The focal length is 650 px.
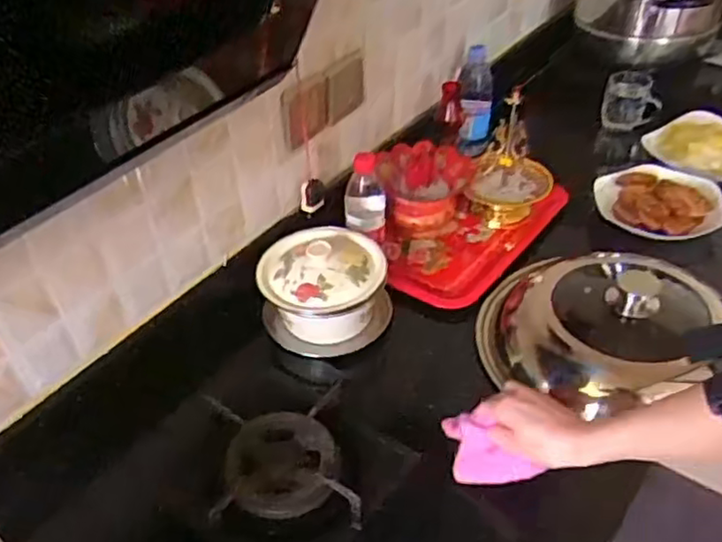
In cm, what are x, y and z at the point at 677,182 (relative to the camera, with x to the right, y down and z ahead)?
(51.6, -14.0, 115.7)

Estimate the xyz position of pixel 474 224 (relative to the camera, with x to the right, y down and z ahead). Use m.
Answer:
(0.194, -0.078, 1.184)

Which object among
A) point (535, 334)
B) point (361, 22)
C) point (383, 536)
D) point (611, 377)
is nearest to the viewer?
point (383, 536)

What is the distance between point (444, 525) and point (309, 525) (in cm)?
15.4

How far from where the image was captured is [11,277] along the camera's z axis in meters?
0.662

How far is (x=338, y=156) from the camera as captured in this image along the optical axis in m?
1.100

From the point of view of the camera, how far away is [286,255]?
98.1 centimetres

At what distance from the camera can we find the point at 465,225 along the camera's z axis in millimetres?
1180

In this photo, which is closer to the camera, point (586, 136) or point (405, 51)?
point (405, 51)

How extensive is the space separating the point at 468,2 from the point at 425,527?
39.68 inches

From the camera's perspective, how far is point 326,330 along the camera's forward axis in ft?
3.124

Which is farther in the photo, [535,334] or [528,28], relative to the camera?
[528,28]

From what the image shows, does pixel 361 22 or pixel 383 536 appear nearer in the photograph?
pixel 383 536

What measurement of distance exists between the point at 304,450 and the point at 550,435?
0.274 m

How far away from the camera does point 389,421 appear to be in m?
0.863

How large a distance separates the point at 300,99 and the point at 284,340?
35.3cm

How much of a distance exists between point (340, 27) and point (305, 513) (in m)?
0.707

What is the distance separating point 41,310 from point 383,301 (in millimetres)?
480

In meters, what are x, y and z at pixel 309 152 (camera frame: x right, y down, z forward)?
(-0.083, -0.182, 1.039)

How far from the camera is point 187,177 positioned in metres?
0.834

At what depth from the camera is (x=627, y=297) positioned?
0.875 metres

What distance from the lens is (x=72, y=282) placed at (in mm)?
737

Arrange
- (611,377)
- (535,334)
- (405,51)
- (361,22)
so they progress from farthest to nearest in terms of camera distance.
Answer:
(405,51), (361,22), (535,334), (611,377)
